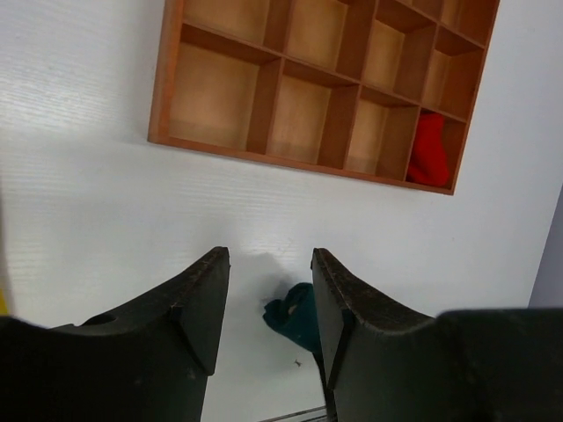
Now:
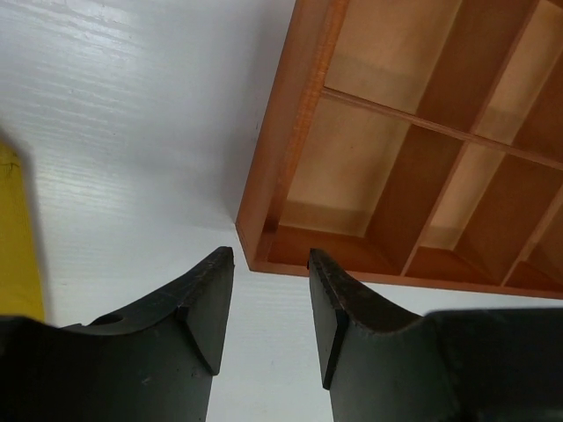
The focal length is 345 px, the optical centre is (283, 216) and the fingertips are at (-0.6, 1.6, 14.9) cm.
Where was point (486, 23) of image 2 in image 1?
out of view
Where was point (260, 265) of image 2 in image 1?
[162, 139]
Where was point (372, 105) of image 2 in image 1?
[222, 33]
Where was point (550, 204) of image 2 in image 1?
[356, 107]
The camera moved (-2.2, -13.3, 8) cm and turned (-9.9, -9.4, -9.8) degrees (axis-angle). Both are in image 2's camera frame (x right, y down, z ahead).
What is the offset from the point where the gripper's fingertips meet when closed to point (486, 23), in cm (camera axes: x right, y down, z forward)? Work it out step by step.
Match in image 1: out of view, so can't triangulate
Depth ≈ 17.0 cm
Right of the camera = (x - centre x) * depth / focal length = (486 - 283) * 17.0 / 345 = 10.0 cm
Down from the camera = (y - centre y) * depth / focal length = (23 - 216) * 17.0 / 345 = -9.5 cm
From the fingertips = (right, down, depth) - fingertips = (10.0, -9.5, 17.0) - (-0.6, 1.6, 14.9) = (10.6, -11.1, 2.1) cm
Between the fingers? no
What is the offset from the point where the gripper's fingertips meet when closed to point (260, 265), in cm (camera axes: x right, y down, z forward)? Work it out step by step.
Match in image 1: (162, 139)
Lens distortion: small
Corrected for the turn = (162, 139) rotated by (9.9, 9.4, 9.8) degrees = (237, 62)
Disparity in y = 62 - 265 = -203 px
Pixels from centre = 62 - 216 = -154 px
Depth = (focal length * move down - pixels from centre * move ahead) / disparity = (345 * (-13.3) - (-154) * 8) / (-203) = (-4588.5 - (-1232)) / (-203) = -3356.5 / (-203) = 16.5 cm
Right of the camera = (x - centre x) * depth / focal length = (260 - 283) * 16.5 / 345 = -1.1 cm
Down from the camera = (y - centre y) * depth / focal length = (265 - 216) * 16.5 / 345 = 2.3 cm
From the fingertips = (right, down, depth) - fingertips = (-1.1, 2.3, 16.5) - (-0.6, 1.6, 14.9) = (-0.5, 0.7, 1.6) cm
Between the fingers? maybe
